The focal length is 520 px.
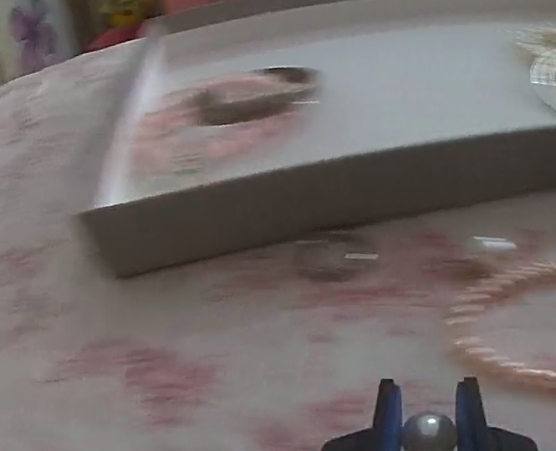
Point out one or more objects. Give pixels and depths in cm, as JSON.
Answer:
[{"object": "grey tray", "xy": [431, 177], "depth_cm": 17.8}, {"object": "floral bedspread", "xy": [13, 436], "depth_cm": 15.5}, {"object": "single pearl earring", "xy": [427, 433], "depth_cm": 10.6}]

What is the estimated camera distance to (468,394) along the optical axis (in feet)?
0.332

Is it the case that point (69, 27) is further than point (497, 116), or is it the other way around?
point (69, 27)

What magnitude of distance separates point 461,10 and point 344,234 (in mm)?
231

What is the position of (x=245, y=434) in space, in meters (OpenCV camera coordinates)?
(-0.012, 0.060, 0.141)

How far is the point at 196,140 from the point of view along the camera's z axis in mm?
241

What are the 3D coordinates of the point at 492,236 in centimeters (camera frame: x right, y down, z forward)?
(7.8, 0.4, 17.6)

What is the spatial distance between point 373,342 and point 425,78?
0.558 ft

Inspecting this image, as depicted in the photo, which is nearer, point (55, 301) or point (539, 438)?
point (539, 438)

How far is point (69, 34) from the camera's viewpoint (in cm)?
190.7

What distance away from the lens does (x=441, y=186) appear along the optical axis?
182mm

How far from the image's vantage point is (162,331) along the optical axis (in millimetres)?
175

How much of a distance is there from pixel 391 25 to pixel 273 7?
8.1cm

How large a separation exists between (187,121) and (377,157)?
120mm

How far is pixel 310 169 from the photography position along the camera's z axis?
0.563 ft

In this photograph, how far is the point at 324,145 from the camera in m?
0.234

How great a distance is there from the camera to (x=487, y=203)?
7.48 inches

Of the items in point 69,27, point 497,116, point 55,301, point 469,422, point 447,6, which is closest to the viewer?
point 469,422
